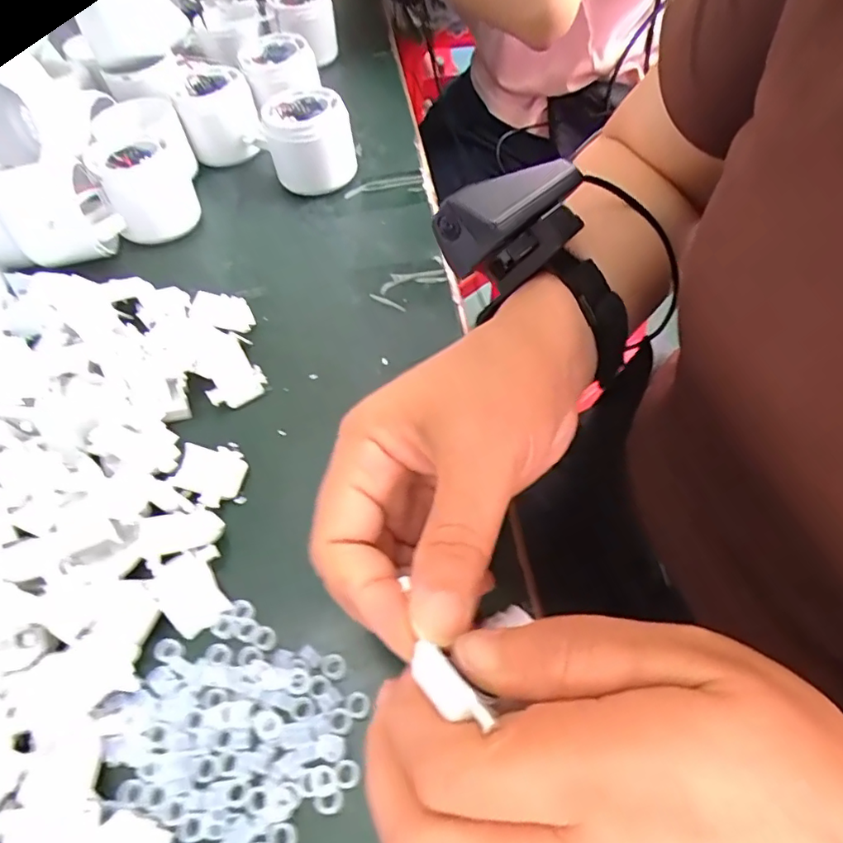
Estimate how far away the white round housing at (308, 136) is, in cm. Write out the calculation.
Edge pixels: (308, 89), (308, 196)
Real size ≈ 7.7 cm
Apparent size = 196 − 89 = 107 px
Focal length ≈ 560 px
Depth = focal length × real size ÷ apparent size = 560 × 7.7 ÷ 107 = 40.3 cm
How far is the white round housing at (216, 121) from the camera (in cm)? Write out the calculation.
Edge pixels: (216, 64), (216, 168)
Real size ≈ 8.0 cm
Apparent size = 168 − 64 = 104 px
Depth = focal length × real size ÷ apparent size = 560 × 8.0 ÷ 104 = 43.1 cm
